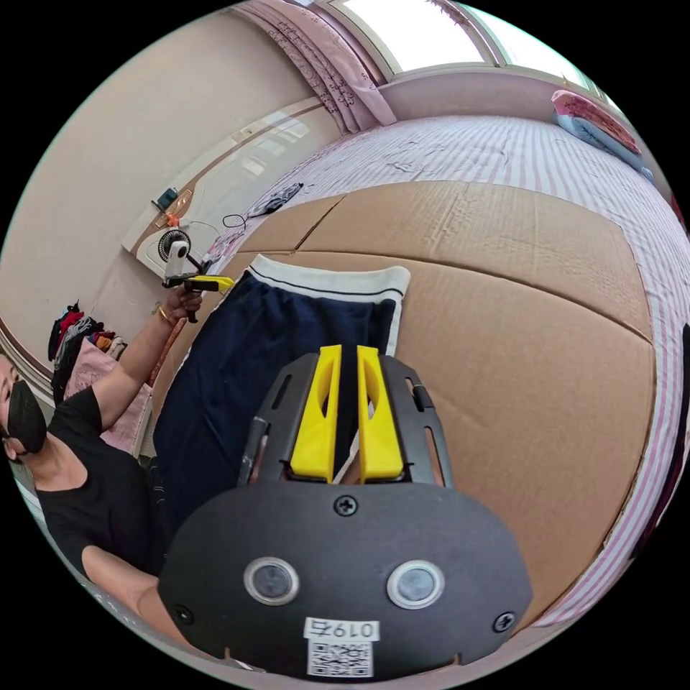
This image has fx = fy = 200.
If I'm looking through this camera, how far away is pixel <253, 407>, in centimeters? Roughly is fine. 26
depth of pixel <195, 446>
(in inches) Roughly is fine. 12
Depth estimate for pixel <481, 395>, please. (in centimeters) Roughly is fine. 15
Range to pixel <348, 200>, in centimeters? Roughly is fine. 44
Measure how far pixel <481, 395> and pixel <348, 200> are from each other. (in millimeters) 530
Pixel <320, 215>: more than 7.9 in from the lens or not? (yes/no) Yes.
